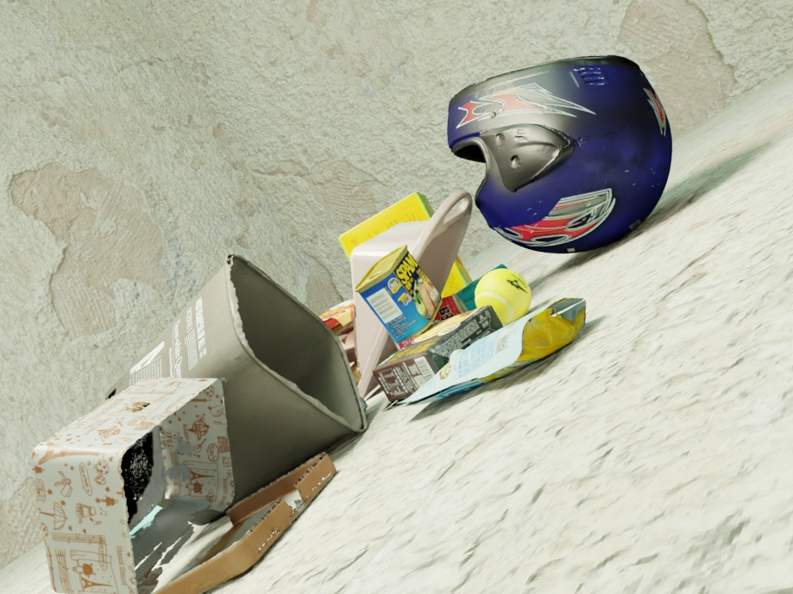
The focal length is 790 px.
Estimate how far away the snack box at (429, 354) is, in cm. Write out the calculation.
Endpoints: (382, 388), (492, 308)
Real size: about 15.0 cm
Size in pixels = sqrt((492 - 382)^2 + (388 - 308)^2) = 136 px
Depth = focal length * real size / size in pixels = 790 * 15.0 / 136 = 87.1 cm
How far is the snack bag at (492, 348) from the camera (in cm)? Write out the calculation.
Endpoints: (394, 403), (585, 306)
Real size: about 18.9 cm
Size in pixels = sqrt((585 - 394)^2 + (403 - 306)^2) = 214 px
Depth = focal length * real size / size in pixels = 790 * 18.9 / 214 = 69.8 cm
